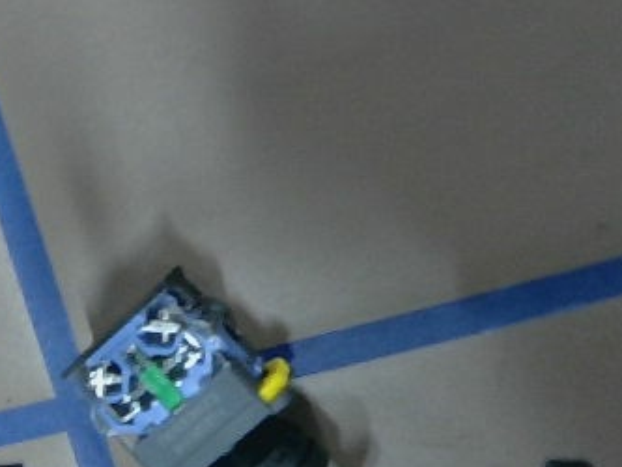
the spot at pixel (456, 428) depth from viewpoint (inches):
9.2
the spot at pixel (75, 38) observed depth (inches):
8.3
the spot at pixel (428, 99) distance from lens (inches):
8.5
